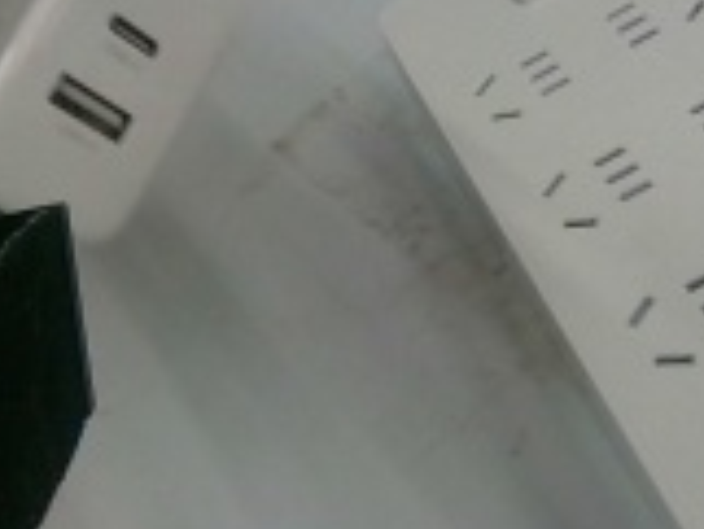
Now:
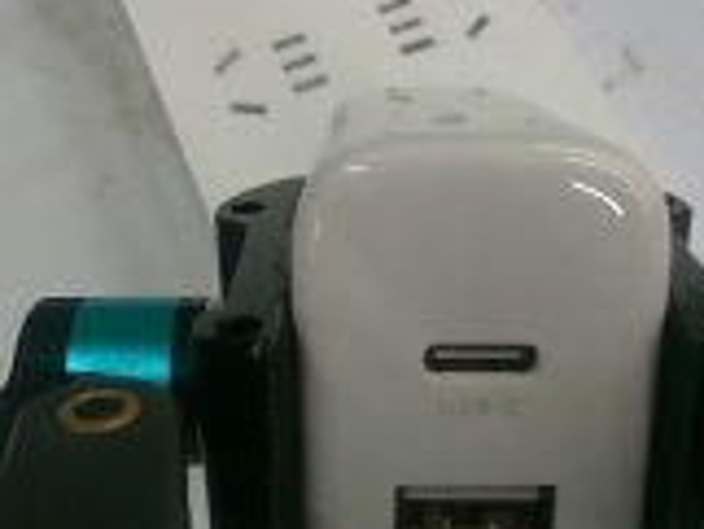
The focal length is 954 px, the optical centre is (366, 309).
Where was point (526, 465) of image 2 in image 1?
out of view
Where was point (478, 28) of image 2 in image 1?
out of view
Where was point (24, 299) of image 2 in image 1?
out of view
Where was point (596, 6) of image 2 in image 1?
out of view
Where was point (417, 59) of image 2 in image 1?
out of view
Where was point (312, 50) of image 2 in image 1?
out of view
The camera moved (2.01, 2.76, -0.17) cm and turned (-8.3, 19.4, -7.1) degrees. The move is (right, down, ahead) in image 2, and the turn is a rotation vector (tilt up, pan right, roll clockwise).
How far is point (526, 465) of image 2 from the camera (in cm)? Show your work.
In image 1: out of view, so can't triangulate
Depth by eye ≈ 9.3 cm
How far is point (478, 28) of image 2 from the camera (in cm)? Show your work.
In image 1: out of view, so can't triangulate
Depth by eye ≈ 20.9 cm
